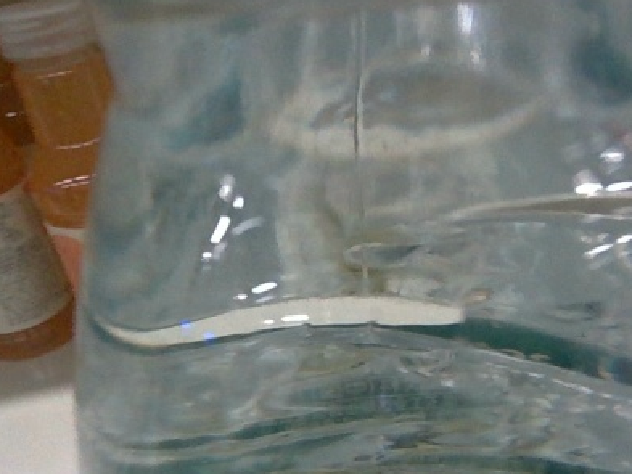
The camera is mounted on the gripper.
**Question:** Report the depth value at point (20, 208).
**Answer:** 0.36 metres

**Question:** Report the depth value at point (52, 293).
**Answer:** 0.38 metres

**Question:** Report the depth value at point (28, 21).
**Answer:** 0.28 metres

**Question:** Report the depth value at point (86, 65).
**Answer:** 0.29 metres

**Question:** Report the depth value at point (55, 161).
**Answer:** 0.30 metres

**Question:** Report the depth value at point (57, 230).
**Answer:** 0.31 metres

